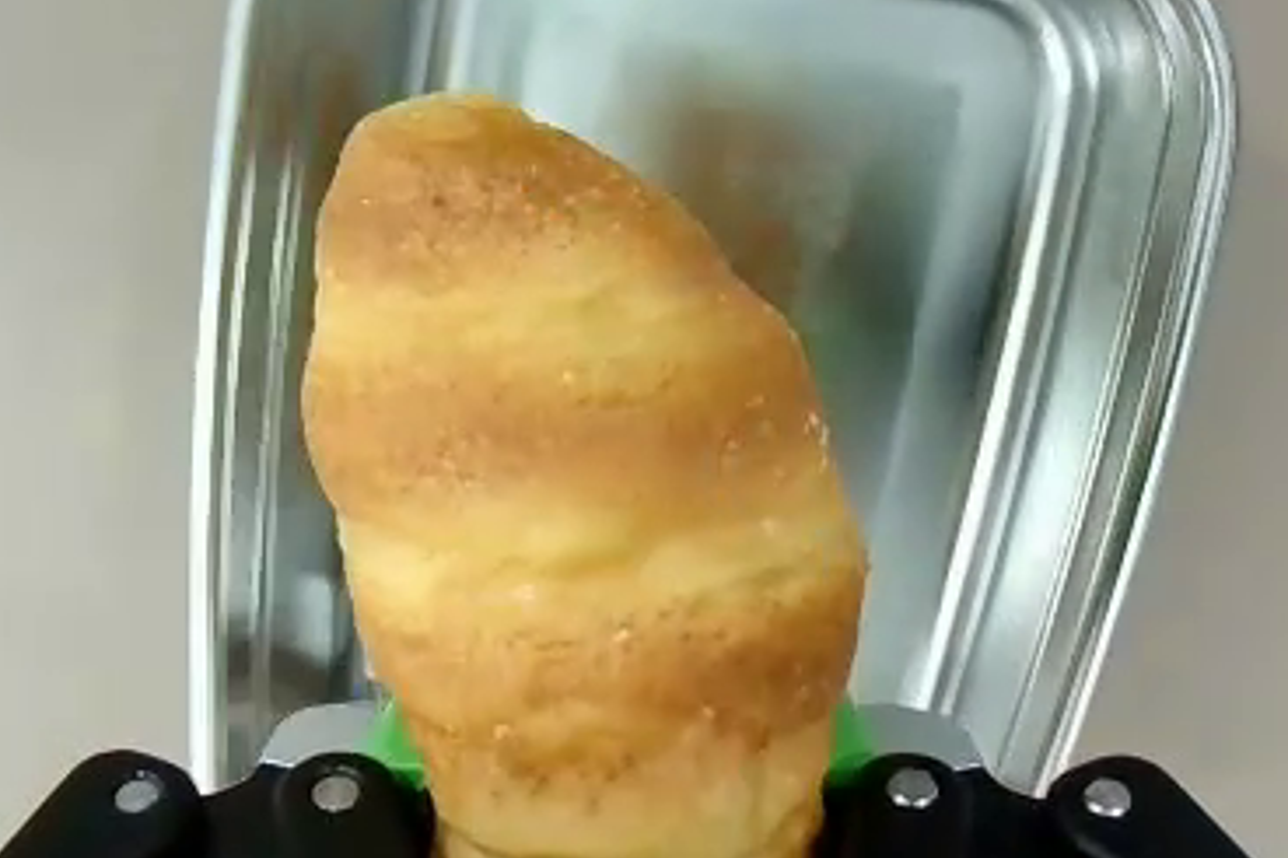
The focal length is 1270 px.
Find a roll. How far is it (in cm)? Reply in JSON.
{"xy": [582, 537], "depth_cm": 9.3}
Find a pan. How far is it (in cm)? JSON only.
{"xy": [1055, 295], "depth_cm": 19.3}
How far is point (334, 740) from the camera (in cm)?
10.9
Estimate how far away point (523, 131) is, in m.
0.105
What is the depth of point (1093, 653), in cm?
15.7
